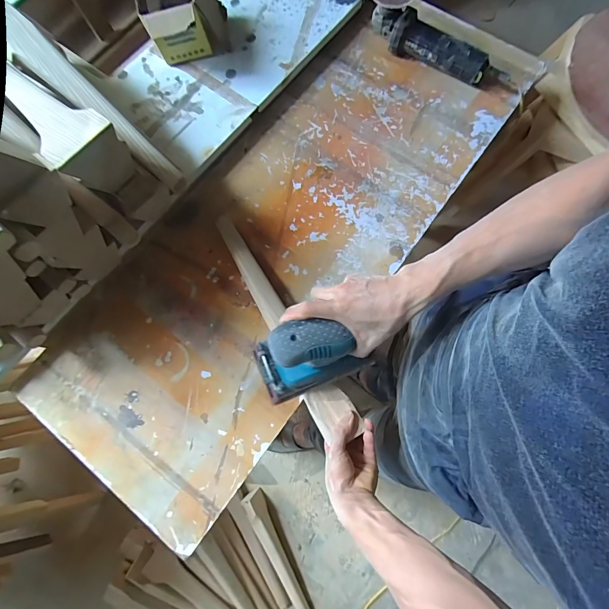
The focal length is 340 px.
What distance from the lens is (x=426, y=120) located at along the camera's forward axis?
721 millimetres

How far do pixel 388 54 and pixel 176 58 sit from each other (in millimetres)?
473

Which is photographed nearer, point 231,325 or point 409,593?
point 409,593

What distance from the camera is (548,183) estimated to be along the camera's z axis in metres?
0.350

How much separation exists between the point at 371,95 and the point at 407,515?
1.355 meters

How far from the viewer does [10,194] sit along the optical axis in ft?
1.358

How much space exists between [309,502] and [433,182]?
114.8 centimetres

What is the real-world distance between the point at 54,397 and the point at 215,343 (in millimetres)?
298

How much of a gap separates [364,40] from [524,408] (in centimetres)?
88.8

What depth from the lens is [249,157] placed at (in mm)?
707

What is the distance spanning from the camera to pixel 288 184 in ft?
2.276

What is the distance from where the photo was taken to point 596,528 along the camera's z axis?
17.4 centimetres

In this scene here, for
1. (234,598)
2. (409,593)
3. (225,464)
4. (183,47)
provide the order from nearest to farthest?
(409,593) → (225,464) → (183,47) → (234,598)

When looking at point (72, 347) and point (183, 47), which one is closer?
point (72, 347)

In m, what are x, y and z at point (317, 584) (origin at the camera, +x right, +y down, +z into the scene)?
(0.045, 0.956, 1.178)

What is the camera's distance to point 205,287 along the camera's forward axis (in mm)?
648

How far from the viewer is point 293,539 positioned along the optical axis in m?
1.211

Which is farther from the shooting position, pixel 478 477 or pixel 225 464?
pixel 225 464

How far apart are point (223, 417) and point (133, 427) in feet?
0.519

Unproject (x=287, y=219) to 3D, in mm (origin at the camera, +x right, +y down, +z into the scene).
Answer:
(-35, -174, 677)

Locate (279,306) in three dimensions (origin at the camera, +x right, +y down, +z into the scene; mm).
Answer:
(-43, 3, 582)

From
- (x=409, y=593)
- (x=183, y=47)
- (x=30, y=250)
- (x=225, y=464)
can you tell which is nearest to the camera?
(x=409, y=593)

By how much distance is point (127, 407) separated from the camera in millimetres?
599
